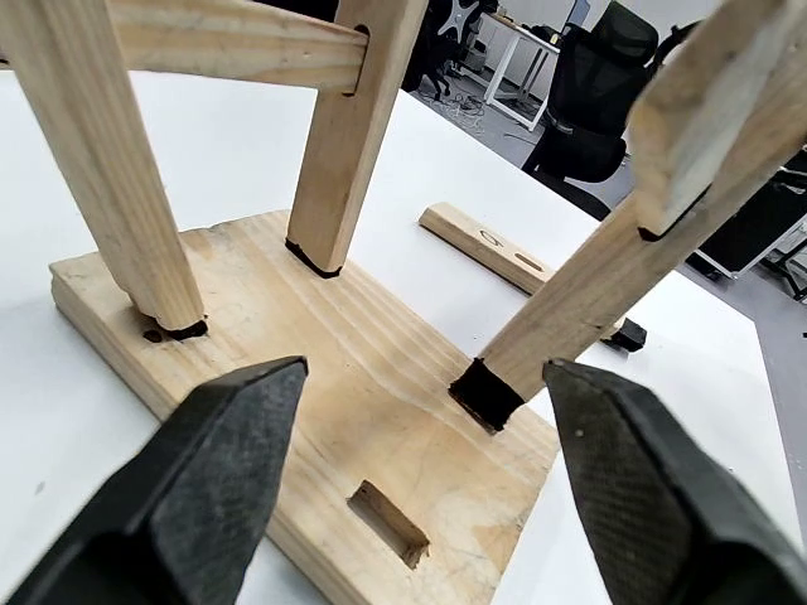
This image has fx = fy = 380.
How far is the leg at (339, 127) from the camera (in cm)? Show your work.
True size ≈ 3.8 cm
Edges: (313, 120), (381, 140)
Size in pixels = √((381 − 313)² + (140 − 120)²) = 71 px
Depth = focal length × true size / size in pixels = 380 × 3.8 / 71 = 20.3 cm
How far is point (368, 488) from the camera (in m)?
0.158
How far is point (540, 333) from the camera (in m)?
0.184
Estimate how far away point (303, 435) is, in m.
0.161
